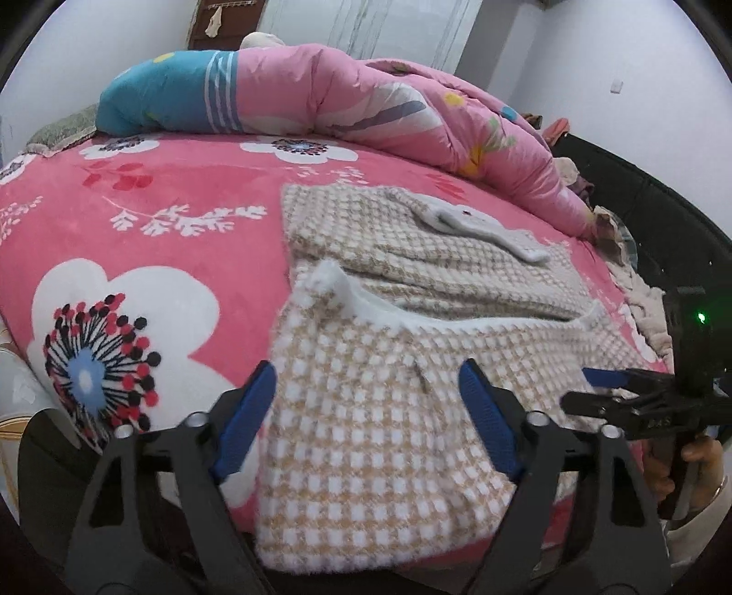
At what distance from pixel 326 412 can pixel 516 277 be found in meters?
0.253

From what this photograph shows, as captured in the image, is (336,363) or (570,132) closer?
(336,363)

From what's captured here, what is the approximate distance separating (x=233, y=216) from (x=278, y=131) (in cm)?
46.4

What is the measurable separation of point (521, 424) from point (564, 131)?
189.3cm

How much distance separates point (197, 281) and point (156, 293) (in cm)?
3.6

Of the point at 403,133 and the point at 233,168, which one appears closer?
the point at 233,168

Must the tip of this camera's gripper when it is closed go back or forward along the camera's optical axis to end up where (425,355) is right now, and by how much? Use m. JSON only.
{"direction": "forward", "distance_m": 0.054}

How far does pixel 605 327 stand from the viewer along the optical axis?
28.5 centimetres

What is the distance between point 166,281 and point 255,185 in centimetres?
20.2

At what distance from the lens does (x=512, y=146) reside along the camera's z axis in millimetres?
634

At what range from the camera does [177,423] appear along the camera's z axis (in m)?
0.122

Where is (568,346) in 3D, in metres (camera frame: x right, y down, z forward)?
(0.210, 0.057, 0.236)

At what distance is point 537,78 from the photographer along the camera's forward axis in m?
1.656

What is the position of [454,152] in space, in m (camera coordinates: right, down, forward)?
(0.227, -0.367, 0.655)

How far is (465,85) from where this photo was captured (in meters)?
0.668

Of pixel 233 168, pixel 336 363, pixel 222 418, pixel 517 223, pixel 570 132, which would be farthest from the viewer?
pixel 570 132

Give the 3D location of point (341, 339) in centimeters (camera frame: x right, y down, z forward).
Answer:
(-1.7, 3.1, 17.9)

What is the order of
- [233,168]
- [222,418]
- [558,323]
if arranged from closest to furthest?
[222,418] → [558,323] → [233,168]

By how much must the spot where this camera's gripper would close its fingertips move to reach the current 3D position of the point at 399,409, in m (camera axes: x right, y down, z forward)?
(0.019, 0.034, 0.023)

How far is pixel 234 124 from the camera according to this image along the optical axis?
0.516 metres

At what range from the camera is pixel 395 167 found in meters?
0.589

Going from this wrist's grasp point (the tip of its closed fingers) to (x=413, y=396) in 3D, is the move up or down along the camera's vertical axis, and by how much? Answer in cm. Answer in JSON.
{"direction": "down", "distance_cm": 2.9}

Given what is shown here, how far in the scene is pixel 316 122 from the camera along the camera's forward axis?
0.623 meters

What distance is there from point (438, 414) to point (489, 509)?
0.071 meters

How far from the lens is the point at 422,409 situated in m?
0.158

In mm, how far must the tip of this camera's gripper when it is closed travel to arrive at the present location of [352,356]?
42

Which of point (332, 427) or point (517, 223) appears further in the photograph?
point (517, 223)
